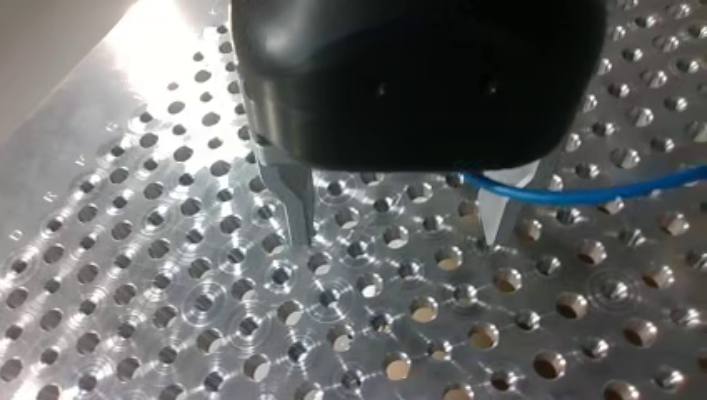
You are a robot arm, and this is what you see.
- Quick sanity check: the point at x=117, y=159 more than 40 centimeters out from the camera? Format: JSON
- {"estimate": false}
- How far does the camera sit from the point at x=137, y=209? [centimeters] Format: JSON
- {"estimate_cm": 20.4}
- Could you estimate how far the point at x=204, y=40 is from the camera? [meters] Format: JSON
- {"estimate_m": 0.250}
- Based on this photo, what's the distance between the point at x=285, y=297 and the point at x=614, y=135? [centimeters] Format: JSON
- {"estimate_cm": 13.1}
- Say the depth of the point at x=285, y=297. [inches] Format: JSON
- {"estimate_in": 6.9}
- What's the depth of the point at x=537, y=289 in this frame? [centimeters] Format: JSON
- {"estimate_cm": 16.1}
